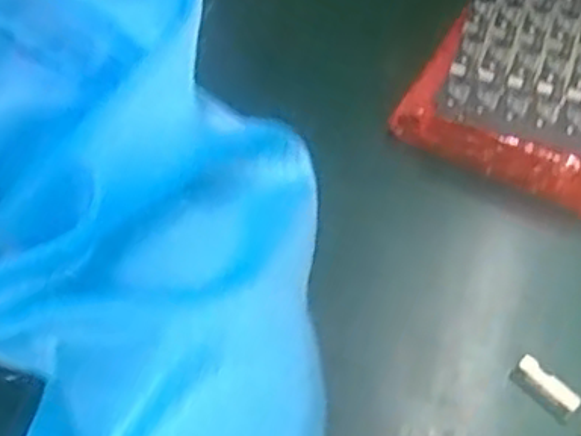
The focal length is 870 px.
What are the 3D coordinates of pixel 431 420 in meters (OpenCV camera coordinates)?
(0.050, 0.072, 0.313)

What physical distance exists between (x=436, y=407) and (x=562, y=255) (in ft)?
0.274

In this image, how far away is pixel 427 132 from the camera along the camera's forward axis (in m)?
0.373

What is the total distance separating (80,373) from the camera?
0.273 m

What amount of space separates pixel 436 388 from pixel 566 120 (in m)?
0.122

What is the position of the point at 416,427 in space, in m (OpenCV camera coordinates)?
(0.045, 0.075, 0.313)

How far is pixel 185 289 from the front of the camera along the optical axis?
9.98 inches

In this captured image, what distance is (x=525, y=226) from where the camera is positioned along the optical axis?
35.7cm

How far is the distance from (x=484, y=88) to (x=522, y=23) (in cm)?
4.3

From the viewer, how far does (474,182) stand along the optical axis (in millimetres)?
370

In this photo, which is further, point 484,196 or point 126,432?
point 484,196

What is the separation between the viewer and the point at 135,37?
285 mm

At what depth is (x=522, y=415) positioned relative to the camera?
31.3 cm

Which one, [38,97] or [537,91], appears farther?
[537,91]

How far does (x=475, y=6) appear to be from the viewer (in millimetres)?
389

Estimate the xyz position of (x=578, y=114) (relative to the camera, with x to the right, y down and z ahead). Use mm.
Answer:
(116, -42, 355)

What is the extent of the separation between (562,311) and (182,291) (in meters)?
0.156

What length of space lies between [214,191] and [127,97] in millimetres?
41

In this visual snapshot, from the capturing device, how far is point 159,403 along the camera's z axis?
239mm
